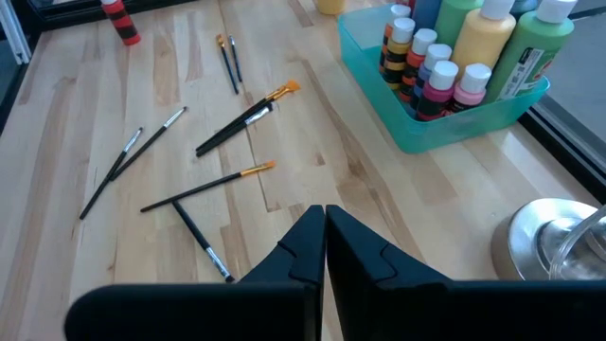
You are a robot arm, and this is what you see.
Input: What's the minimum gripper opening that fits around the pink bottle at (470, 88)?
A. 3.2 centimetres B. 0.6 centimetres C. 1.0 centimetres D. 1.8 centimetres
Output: A
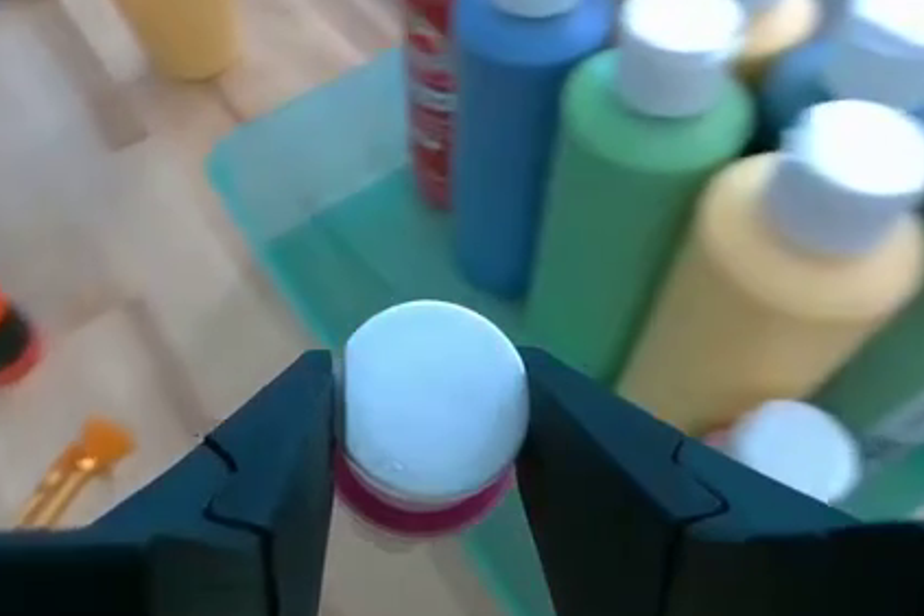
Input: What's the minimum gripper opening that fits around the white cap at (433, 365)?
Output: 2.4 centimetres
